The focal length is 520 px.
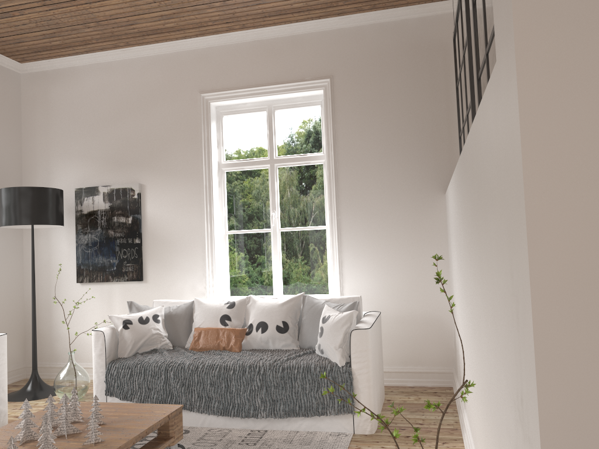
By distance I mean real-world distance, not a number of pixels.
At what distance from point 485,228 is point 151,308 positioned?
300 centimetres

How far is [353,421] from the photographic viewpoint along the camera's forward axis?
3158mm

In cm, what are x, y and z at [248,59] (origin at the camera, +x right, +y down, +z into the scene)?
(-46, -148, 465)

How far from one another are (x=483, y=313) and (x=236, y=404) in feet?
6.69

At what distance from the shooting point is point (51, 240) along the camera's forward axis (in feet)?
16.6

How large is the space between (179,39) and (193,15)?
51cm

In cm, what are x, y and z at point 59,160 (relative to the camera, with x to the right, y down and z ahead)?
(-234, -63, 507)

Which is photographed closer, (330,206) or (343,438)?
(343,438)

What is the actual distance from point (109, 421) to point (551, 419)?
232 centimetres

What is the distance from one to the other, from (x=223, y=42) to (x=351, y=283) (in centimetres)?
245

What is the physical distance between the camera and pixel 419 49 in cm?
429

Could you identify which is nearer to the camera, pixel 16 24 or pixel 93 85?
pixel 16 24

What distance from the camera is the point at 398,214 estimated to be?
4277 millimetres

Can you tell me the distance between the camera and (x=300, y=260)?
4.67 metres

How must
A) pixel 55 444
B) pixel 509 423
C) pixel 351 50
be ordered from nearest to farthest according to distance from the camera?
pixel 509 423
pixel 55 444
pixel 351 50

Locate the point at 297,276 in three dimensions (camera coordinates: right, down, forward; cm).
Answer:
(-2, 47, 467)

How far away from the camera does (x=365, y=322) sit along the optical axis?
339 cm

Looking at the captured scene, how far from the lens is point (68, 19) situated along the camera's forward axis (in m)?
4.24

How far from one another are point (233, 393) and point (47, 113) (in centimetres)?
350

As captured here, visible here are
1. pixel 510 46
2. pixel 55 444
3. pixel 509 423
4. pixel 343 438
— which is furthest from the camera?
pixel 343 438

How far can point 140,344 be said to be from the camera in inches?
146

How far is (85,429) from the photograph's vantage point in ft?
7.62

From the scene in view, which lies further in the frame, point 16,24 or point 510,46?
point 16,24
